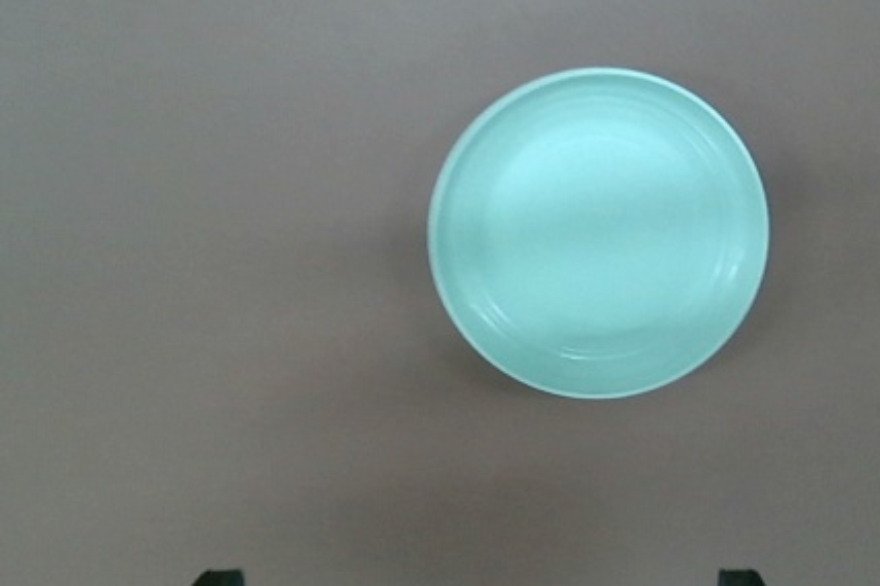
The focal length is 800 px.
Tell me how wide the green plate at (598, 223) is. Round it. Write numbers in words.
Twenty centimetres
